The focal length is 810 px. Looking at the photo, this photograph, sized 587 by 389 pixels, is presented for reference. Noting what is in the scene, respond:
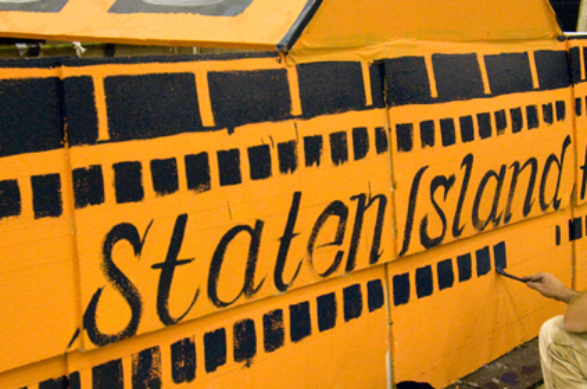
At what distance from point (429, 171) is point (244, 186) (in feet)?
2.96

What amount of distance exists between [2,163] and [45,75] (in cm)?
25

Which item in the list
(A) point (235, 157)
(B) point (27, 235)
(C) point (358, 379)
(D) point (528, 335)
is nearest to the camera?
(B) point (27, 235)

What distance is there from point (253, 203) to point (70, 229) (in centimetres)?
61

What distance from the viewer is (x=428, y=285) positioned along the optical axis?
319 centimetres

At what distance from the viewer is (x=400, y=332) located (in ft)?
10.1

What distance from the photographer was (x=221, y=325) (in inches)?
98.5

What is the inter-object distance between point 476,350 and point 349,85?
139 cm

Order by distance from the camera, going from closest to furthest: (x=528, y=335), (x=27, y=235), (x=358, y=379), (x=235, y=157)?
(x=27, y=235) → (x=235, y=157) → (x=358, y=379) → (x=528, y=335)

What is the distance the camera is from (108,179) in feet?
7.21

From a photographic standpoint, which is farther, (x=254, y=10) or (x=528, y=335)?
(x=528, y=335)

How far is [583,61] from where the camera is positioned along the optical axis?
3928mm

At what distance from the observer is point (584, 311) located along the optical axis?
8.99ft

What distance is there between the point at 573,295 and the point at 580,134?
1176 mm

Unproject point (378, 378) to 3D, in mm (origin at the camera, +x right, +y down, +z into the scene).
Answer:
(316, 686, 3042)

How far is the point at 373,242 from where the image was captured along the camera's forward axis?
2.91 m

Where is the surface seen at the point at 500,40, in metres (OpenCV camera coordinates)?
(0.94, -0.70, 3.68)

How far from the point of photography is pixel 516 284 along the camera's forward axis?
369 centimetres

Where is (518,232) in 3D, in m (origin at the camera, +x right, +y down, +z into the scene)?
(1.01, 0.17, 3.63)

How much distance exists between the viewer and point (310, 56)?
2750 millimetres

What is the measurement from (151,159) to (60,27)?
1.64m

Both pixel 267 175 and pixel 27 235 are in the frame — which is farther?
pixel 267 175

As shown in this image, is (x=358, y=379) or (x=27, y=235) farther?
(x=358, y=379)
